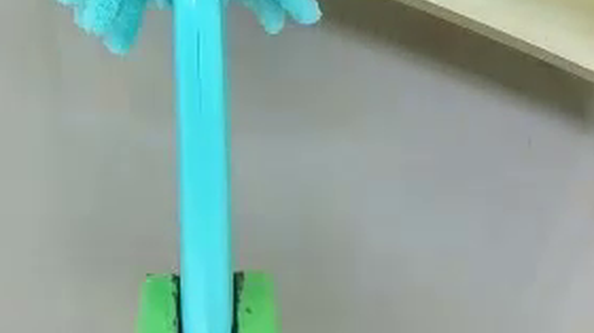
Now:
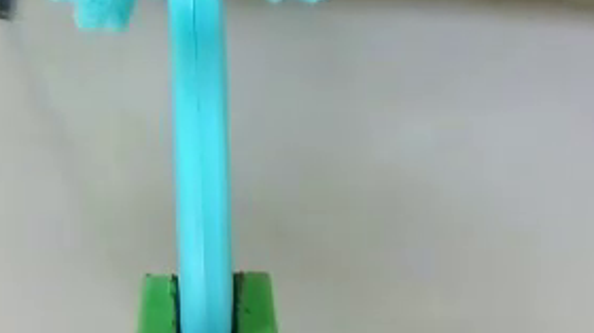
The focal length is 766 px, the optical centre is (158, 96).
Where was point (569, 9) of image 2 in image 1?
[486, 81]
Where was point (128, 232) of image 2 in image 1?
[79, 147]
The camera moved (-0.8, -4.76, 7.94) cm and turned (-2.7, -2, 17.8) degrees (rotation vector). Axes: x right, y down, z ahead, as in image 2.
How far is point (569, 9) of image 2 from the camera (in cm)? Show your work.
Same point in image 1: (486, 81)
Lens distortion: too large to triangulate
Depth ≈ 34.0 cm
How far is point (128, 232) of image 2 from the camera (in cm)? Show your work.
Same point in image 1: (79, 147)
Lens distortion: small
Corrected for the turn = (79, 147) rotated by (2.7, 2, -17.8) degrees = (119, 129)
Disparity in y = 129 − 232 = -103 px
Pixels from centre = 129 − 96 = 33 px
Depth = (focal length × move down − pixels from centre × move ahead) / disparity = (766 × (-4.76) − 33 × 7.94) / (-103) = (-3646.16 − 262.02) / (-103) = -3908.18 / (-103) = 37.9 cm
